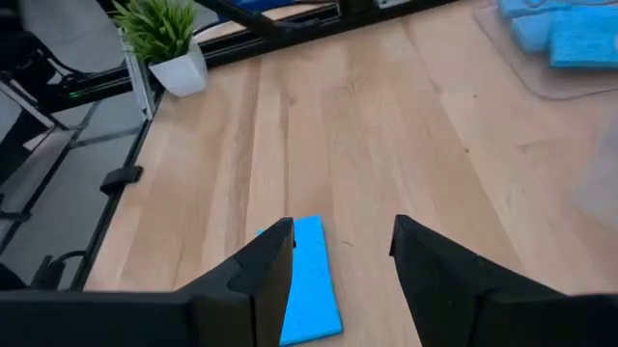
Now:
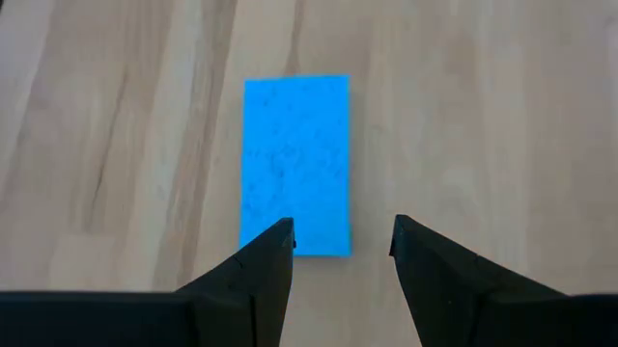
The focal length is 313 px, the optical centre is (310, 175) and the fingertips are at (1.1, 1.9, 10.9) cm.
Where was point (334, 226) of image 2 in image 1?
[327, 309]
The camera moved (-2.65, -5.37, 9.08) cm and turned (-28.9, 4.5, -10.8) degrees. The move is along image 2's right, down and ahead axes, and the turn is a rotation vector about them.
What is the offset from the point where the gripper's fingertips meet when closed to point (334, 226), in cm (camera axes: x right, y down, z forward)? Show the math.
Match in image 1: (327, 309)
Lens distortion: small
Corrected for the turn = (327, 309) rotated by (28.9, -4.5, 10.8) degrees = (293, 143)
Shift in y = 143 - 226 = -83 px
Pixels from centre = 143 - 175 = -32 px
Depth = (focal length * move down - pixels from centre * move ahead) / shift = (313 * (-5.37) - (-32) * 9.08) / (-83) = (-1680.81 - (-290.56)) / (-83) = -1390.25 / (-83) = 16.8 cm
Right of the camera = (x - centre x) * depth / focal length = (334 - 310) * 16.8 / 313 = 1.3 cm
Down from the camera = (y - centre y) * depth / focal length = (226 - 175) * 16.8 / 313 = 2.7 cm
From the fingertips = (right, down, depth) - fingertips = (1.3, 2.7, 16.8) - (1.1, 1.9, 10.9) = (0.2, 0.8, 5.9) cm
Would the fingertips close on that exact spot? no
